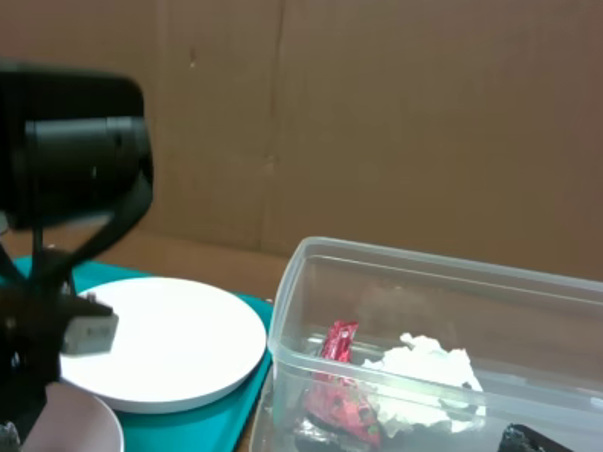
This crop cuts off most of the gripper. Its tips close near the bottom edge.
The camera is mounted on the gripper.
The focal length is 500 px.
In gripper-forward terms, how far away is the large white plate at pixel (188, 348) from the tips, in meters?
0.286
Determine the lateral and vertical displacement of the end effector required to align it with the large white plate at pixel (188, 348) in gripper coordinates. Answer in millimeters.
left by 60 and down by 168
